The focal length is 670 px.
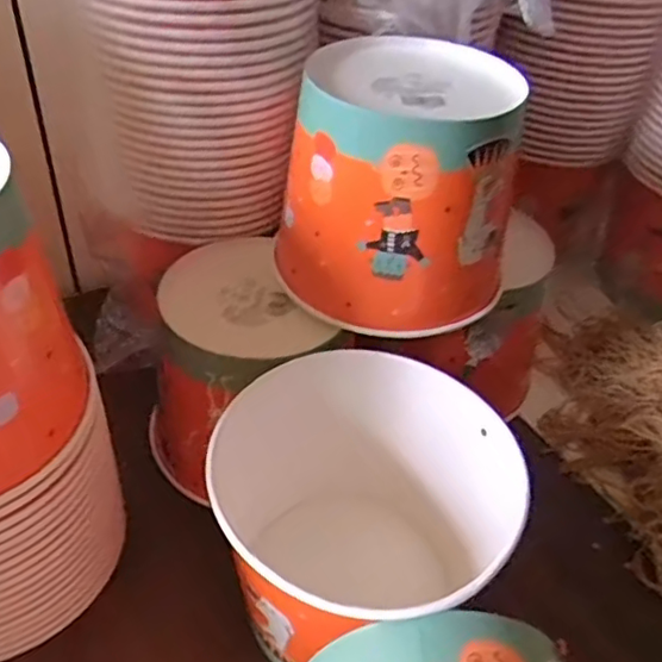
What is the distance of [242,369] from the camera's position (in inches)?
16.21

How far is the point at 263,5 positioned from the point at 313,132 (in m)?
0.091

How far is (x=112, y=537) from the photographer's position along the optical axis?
1.451 ft

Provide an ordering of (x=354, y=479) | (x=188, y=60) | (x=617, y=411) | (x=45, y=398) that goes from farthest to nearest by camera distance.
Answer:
(x=617, y=411), (x=354, y=479), (x=188, y=60), (x=45, y=398)

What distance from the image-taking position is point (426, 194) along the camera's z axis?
1.218 feet

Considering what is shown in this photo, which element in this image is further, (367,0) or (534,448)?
(534,448)

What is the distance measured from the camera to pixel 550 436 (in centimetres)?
56.3

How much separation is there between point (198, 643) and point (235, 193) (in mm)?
291

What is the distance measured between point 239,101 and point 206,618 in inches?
12.73

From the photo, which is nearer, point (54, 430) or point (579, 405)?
point (54, 430)

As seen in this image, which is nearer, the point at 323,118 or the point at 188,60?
the point at 323,118

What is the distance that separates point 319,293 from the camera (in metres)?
0.428

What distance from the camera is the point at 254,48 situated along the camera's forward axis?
0.415 meters

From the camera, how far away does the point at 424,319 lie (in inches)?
16.64

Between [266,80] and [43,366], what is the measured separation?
23.1cm

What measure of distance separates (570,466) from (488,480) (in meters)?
0.191

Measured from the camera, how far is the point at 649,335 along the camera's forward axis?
0.617 meters

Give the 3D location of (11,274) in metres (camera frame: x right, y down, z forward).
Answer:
(-0.141, -0.025, 0.292)

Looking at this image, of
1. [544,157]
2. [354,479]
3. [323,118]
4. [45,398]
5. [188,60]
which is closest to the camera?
[45,398]

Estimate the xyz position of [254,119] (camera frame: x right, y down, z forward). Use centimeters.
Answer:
(-5.0, -13.9, 44.0)

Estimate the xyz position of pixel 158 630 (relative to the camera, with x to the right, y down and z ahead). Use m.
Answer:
(-0.104, 0.181, 0.405)

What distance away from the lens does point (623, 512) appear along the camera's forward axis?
1.664 ft
